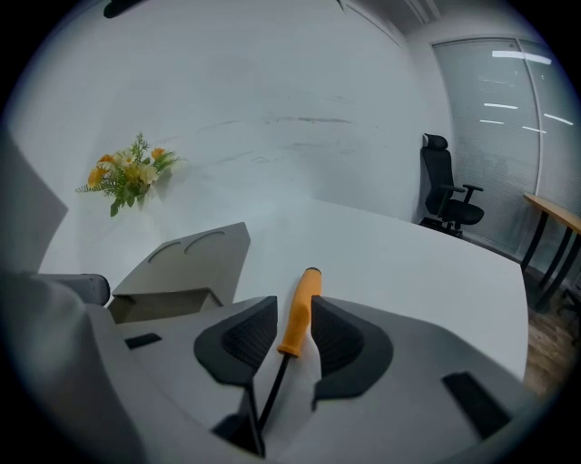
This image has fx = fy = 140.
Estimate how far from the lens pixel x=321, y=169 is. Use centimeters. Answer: ~50.7 cm.
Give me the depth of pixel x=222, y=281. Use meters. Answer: ~0.151 m.
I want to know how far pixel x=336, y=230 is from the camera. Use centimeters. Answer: ~28.8 cm.
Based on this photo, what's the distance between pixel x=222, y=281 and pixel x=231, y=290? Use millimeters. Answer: ~25 mm.
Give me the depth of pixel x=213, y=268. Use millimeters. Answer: ~150 mm.
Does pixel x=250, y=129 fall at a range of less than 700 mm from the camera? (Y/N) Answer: Y.
